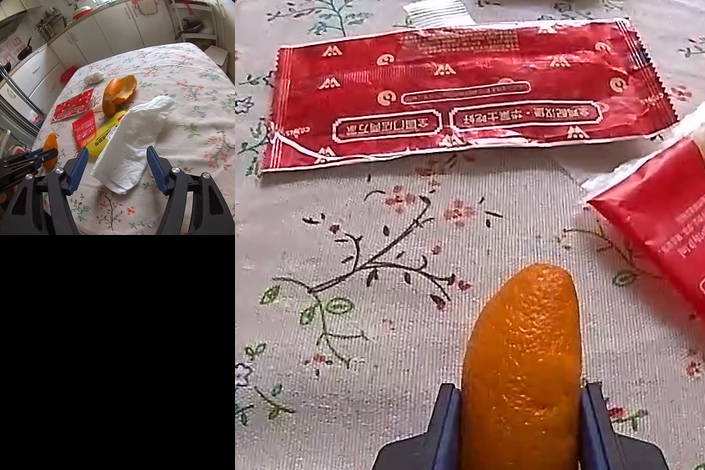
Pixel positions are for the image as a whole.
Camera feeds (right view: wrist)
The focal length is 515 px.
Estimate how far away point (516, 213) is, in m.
0.165
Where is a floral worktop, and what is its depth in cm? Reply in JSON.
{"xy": [352, 311], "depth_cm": 14.0}
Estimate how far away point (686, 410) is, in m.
0.137
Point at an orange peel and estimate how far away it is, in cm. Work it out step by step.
Location: (521, 419)
Edges: (461, 417), (578, 420)
Apparent size = √((578 - 461)² + (420 - 417)²) = 117 px
Physical size ≈ 2.5 cm
Depth = focal length · physical size / apparent size = 515 · 2.5 / 117 = 11.0 cm
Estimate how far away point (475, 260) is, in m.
0.154
